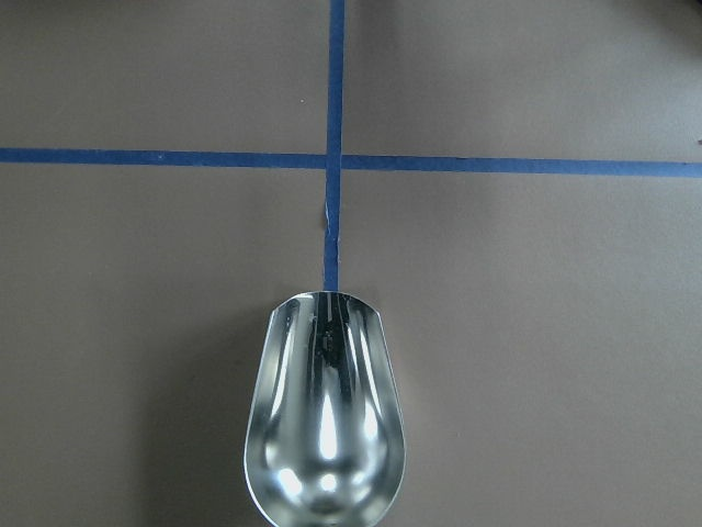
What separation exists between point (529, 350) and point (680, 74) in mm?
221

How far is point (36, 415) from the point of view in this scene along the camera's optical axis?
13.41 inches

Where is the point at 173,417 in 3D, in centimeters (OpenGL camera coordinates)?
(-12.1, -10.5, -34.2)

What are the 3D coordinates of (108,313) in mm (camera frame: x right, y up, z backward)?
(-165, -35, -343)

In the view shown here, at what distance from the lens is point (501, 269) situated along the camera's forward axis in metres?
0.348

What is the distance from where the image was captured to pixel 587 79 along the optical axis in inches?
13.87

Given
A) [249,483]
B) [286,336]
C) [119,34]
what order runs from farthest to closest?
[119,34] > [286,336] > [249,483]

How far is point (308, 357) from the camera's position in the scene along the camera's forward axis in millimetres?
324

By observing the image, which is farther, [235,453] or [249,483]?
[235,453]

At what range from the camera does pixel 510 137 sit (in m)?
0.350

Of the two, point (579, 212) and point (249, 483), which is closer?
point (249, 483)

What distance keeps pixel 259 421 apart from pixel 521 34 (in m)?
0.312

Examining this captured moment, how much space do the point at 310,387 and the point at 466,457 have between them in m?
0.120

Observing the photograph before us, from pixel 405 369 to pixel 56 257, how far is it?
0.249 m

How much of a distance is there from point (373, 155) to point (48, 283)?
0.778 ft

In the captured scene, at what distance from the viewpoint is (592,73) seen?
0.352 m

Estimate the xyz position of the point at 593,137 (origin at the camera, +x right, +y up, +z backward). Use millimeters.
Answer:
(167, 86, -351)

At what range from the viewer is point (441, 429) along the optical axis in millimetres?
346

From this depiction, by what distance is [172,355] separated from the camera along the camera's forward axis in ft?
1.127

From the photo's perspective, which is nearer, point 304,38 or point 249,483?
point 249,483

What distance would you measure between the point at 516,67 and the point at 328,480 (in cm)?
30.2

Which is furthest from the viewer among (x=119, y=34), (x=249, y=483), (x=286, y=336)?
(x=119, y=34)

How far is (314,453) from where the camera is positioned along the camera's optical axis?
12.49 inches
